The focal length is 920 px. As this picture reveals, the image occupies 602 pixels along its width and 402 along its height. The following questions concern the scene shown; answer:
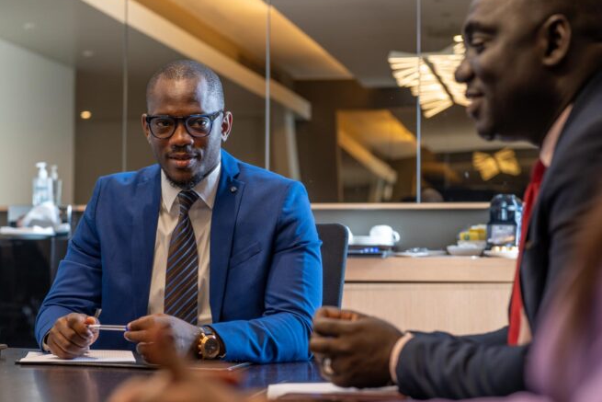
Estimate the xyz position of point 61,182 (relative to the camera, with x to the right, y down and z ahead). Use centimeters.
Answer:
(-129, -10, 496)

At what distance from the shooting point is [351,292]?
4183mm

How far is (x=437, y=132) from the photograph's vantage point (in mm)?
4628

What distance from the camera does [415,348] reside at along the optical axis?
4.15 feet

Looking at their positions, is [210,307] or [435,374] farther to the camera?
[210,307]

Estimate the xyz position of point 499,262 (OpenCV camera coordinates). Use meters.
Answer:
(0.88, 0.27, 4.06)

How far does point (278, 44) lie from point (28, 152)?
4.80ft

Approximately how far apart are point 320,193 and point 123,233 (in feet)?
7.91

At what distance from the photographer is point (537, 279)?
117 centimetres

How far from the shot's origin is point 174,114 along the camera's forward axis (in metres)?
2.37

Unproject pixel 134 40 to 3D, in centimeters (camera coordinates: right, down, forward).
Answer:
(-89, -86, 494)

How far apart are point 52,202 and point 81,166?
0.25 metres

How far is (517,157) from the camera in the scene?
179 inches

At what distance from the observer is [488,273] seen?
408 cm

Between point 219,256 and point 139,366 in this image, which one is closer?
point 139,366

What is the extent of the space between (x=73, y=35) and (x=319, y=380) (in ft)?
12.3

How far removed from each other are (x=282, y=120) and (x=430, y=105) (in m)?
0.77

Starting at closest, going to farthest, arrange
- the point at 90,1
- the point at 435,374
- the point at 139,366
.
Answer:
the point at 435,374, the point at 139,366, the point at 90,1

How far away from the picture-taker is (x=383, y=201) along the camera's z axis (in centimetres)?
466

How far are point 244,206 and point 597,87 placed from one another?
4.23ft

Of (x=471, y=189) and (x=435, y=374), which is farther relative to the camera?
(x=471, y=189)

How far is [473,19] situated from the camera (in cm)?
134

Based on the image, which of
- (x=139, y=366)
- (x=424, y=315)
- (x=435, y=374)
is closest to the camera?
(x=435, y=374)
